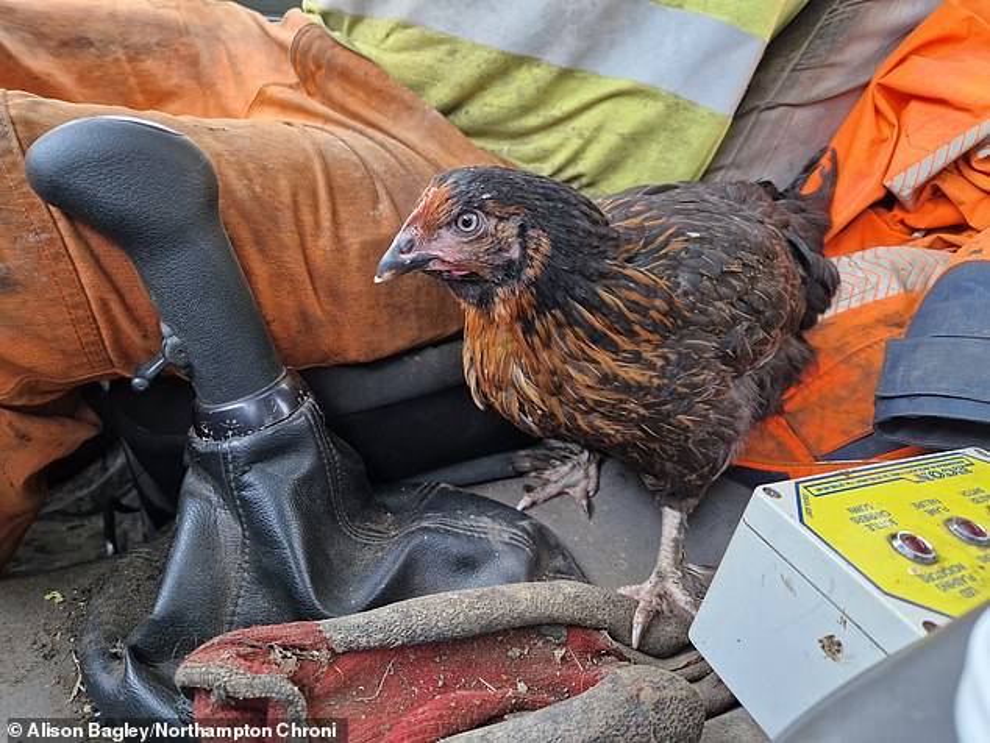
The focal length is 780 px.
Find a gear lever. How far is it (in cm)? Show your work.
Pixel: (247, 445)
Endpoints: (92, 122), (331, 614)
Span in the image = sqrt((331 - 92)**2 + (614 - 122)**2) = 547 px
Real span ~ 23.2 cm
Distance = focal length * real span / span in the image = 780 * 23.2 / 547 = 33.1 cm
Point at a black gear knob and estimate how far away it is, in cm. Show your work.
Pixel: (163, 241)
Endpoints: (78, 119), (266, 384)
Span in the image = sqrt((266 - 78)**2 + (384 - 119)**2) = 325 px
Real span ~ 12.9 cm
Distance = focal length * real span / span in the image = 780 * 12.9 / 325 = 31.0 cm
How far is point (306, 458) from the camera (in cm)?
33.9
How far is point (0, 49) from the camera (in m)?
0.398
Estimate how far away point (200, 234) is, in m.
0.315
